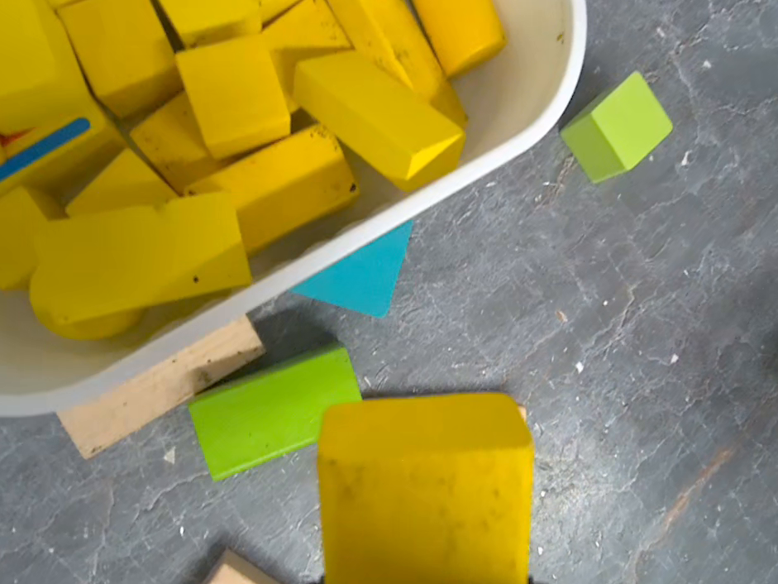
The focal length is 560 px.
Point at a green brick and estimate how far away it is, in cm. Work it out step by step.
Pixel: (265, 416)
Endpoints: (199, 441), (356, 379)
Size in the image = √((356 - 199)² + (441 - 379)²) = 169 px
True size ≈ 6.0 cm
Depth = focal length · true size / size in the image = 560 · 6.0 / 169 = 19.9 cm
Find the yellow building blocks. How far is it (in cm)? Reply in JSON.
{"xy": [154, 48], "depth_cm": 19.3}
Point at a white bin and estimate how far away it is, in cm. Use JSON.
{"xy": [563, 40], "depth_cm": 19.6}
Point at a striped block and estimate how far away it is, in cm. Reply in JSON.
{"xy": [17, 164], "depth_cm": 18.3}
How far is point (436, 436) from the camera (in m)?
0.077
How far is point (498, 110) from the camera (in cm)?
22.0
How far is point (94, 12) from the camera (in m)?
0.188
